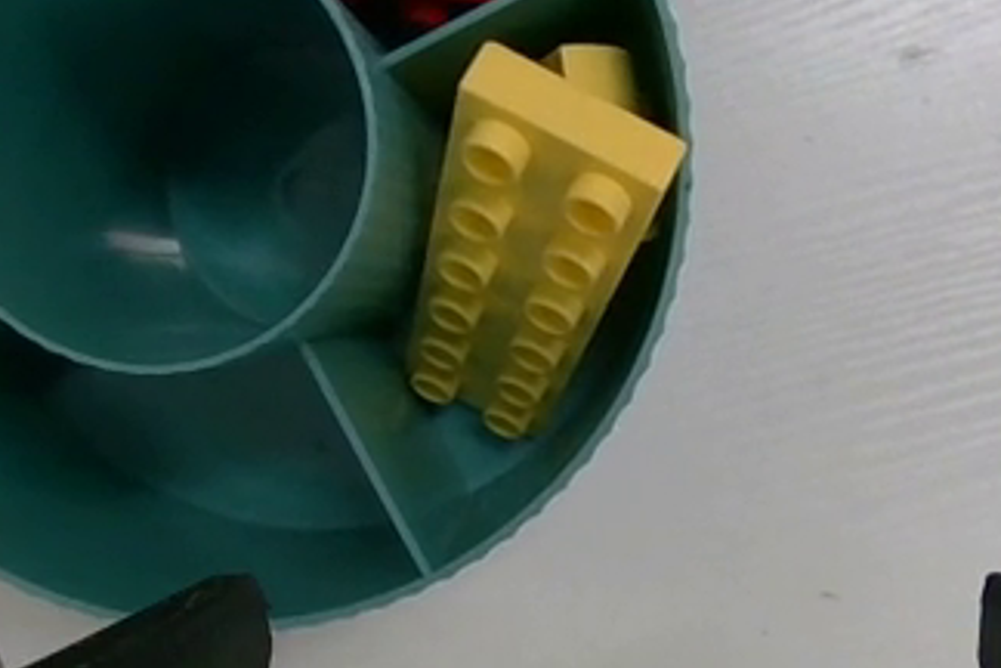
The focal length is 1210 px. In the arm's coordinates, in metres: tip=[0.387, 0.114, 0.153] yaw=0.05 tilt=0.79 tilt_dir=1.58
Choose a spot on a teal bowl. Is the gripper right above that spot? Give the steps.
Teal bowl: pixel (72, 174)
Going straight down, the gripper lands at: (617, 478)
Offset right in the image ≈ -0.095 m
Offset up in the image ≈ 0.063 m
Image right, in the arm's axes = (cos(yaw), sin(yaw)) = (cos(0.05), sin(0.05)) = (0.999, 0.050)
Image up, in the arm's axes = (-sin(yaw), cos(yaw)) = (-0.050, 0.999)
Move = offset right × image right + offset up × image up = -0.095 × (0.999, 0.050) + 0.063 × (-0.050, 0.999) = (-0.098, 0.058) m
New position = tip + move = (0.387, 0.114) + (-0.098, 0.058) = (0.289, 0.172) m
Length of the move = √((-0.098)² + 0.058²) = 0.114 m
Lined up (within 0.02 m)? 0.114 ≥ 0.02, so no
